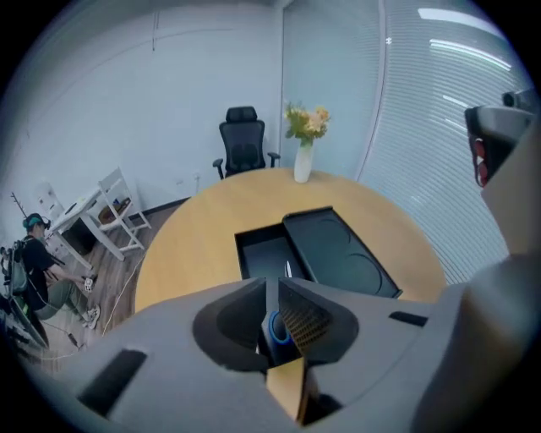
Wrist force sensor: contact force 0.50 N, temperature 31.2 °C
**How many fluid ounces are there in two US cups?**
16 US fluid ounces

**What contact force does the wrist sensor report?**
The wrist sensor reports a contact force of 0.50 N.

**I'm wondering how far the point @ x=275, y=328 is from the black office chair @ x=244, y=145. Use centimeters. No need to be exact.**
162 cm.

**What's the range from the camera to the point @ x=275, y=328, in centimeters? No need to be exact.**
19 cm.

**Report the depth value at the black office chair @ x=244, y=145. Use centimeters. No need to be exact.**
138 cm.

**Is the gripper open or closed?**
The gripper appears to be nearly or fully closed.

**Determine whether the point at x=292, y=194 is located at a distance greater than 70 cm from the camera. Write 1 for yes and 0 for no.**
0

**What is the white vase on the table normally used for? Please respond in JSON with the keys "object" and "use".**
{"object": "vase", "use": "holding and displaying flowers"}

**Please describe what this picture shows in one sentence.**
A gripper is positioned over a round wooden table that holds a black box and a white vase of flowers, with an office chair behind the table and a person seated on the left side of the room.

